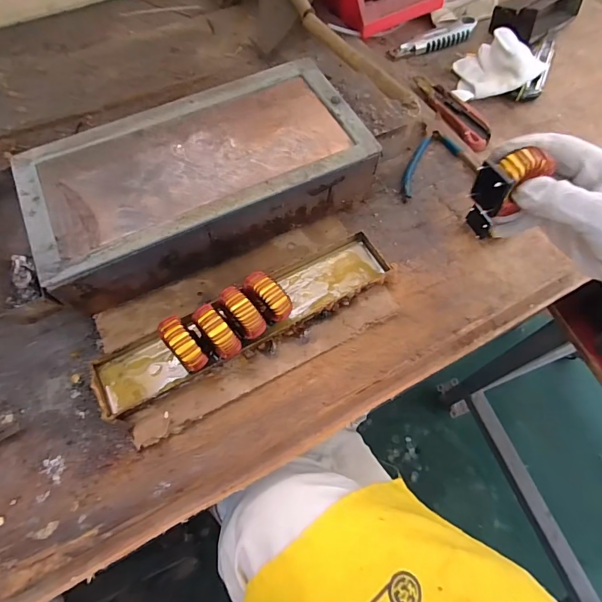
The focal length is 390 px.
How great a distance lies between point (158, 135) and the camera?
409mm

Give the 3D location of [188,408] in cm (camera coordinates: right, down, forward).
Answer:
(-10.3, 9.9, 37.0)

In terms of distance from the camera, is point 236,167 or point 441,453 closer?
point 236,167

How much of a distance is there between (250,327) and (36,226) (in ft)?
0.703

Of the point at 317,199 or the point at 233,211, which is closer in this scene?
the point at 233,211

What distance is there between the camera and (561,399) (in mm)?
1152

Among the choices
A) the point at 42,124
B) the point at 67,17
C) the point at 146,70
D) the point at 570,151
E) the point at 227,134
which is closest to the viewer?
the point at 570,151

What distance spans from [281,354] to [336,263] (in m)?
0.115

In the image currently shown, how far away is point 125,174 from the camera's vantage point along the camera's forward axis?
1.264ft

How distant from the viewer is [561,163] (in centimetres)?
27.3

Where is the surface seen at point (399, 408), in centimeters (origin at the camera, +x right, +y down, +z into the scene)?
(28.7, 31.2, 114.7)

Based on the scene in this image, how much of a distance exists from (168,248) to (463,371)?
0.932 m

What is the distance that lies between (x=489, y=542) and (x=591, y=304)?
0.848 m

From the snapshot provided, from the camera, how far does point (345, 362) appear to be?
0.384 metres

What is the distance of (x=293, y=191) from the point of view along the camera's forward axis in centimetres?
38.0

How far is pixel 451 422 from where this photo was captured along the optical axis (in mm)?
1100

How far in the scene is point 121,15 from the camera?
0.685m

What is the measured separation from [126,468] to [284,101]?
1.298 feet

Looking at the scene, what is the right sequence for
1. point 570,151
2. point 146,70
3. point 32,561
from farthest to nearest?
1. point 146,70
2. point 32,561
3. point 570,151

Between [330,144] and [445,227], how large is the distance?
0.166 metres

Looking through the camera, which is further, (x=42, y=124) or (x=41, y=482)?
(x=42, y=124)

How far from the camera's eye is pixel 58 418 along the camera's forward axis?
1.227 ft

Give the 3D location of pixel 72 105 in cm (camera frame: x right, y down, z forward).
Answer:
(-32.1, -27.6, 55.5)
